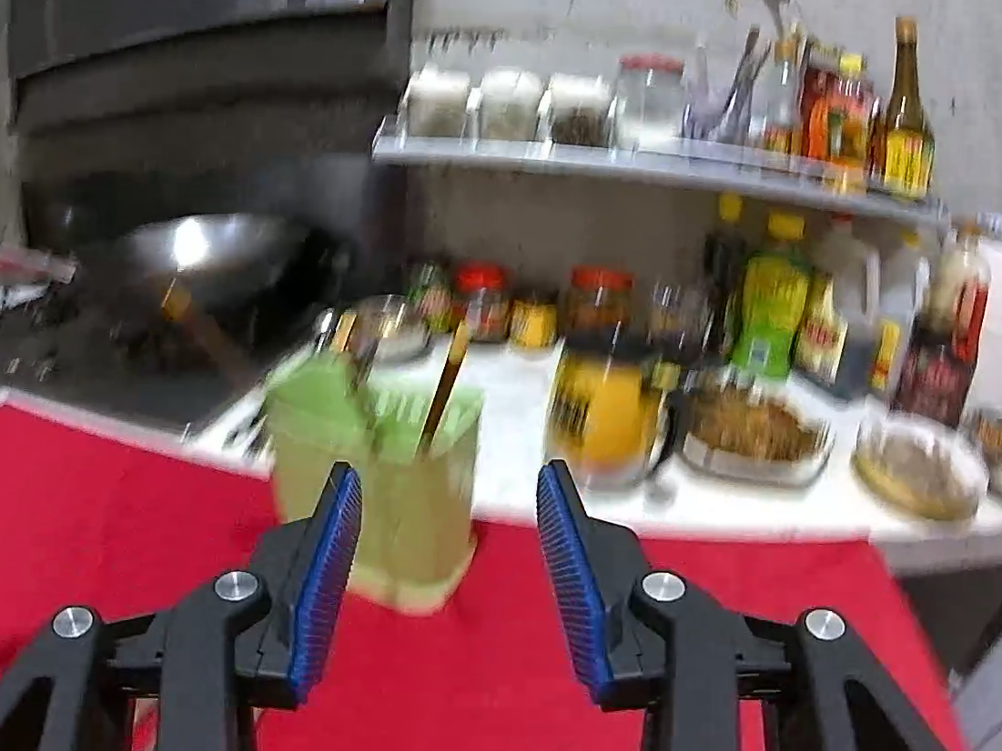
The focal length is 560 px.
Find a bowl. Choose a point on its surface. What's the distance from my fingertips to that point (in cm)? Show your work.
Where the fingertips would meet: at (449, 493), depth ≈ 12.9 cm
Bowl: at (385, 319), depth ≈ 79.0 cm
Forward = object depth - fingertip depth = 79.0 - 12.9 = 66.1 cm
Right of the fingertips ≈ -8.5 cm
Down from the fingertips ≈ -6.4 cm
Straight-line distance = sqrt(forward^2 + right^2 + down^2) = sqrt(66.1^2 + (-8.5)^2 + (-6.4)^2) = 67.0 cm
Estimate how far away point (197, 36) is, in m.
0.766
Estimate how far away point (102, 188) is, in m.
0.936
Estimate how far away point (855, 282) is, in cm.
63.1
